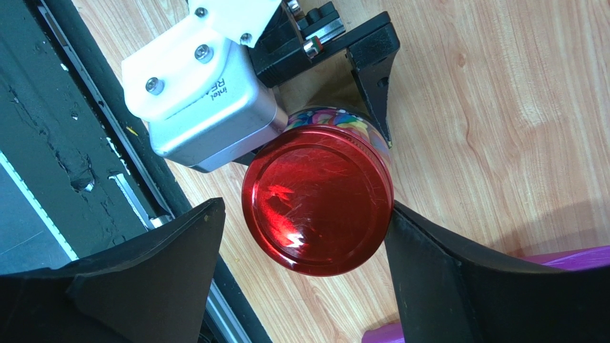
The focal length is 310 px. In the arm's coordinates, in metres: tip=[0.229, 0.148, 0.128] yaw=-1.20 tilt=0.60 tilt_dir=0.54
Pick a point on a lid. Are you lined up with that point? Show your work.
Lid: pixel (317, 200)
Spot straight below the gripper: (299, 205)
Offset right in the image ~ 0.010 m
Offset up in the image ~ 0.009 m
Image right, in the arm's axes = (cos(yaw), sin(yaw)) = (cos(-1.20), sin(-1.20)) = (0.362, -0.932)
Image up, in the arm's axes = (-sin(yaw), cos(yaw)) = (0.932, 0.362)
Move = offset right * image right + offset up * image up = 0.010 * (0.362, -0.932) + 0.009 * (0.932, 0.362) = (0.012, -0.006) m
New position = tip + move = (0.229, 0.148) + (0.012, -0.006) = (0.241, 0.142) m
Length of the move = sqrt(0.012**2 + (-0.006)**2) = 0.013 m
Lined up (within 0.02 m)? 0.013 < 0.02, so yes
